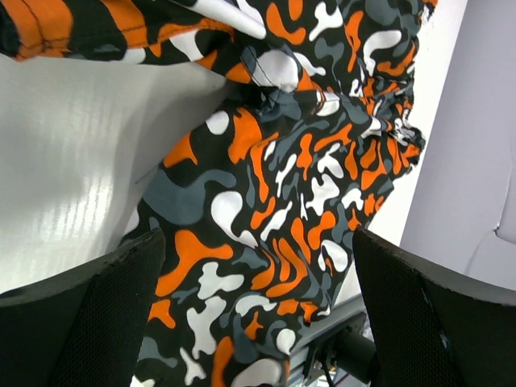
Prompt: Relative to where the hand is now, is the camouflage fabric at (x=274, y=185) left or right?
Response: right

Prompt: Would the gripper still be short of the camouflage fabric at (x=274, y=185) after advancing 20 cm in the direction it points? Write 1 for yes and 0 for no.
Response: 0

